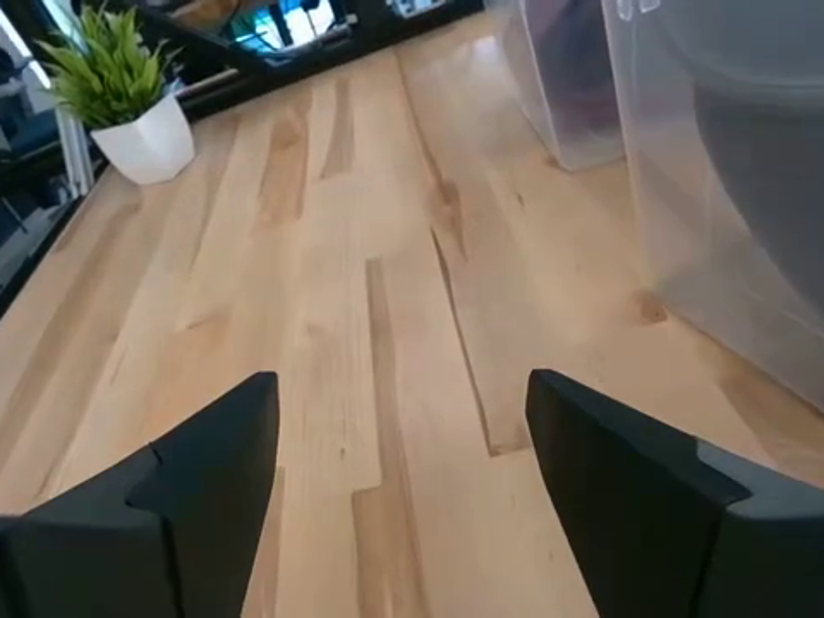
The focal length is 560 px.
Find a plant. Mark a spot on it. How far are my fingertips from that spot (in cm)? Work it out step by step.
Where the fingertips would meet: at (418, 405), depth ≈ 10.9 cm
Plant: at (103, 67), depth ≈ 49.7 cm
Forward = object depth − fingertip depth = 49.7 − 10.9 = 38.8 cm
Right of the fingertips ≈ -24.4 cm
Down from the fingertips ≈ -23.6 cm
Straight-line distance = √(forward² + right² + down²) = √(38.8² + (-24.4)² + (-23.6)²) = 51.6 cm
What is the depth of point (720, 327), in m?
0.217
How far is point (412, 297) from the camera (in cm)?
29.7
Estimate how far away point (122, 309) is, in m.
0.395
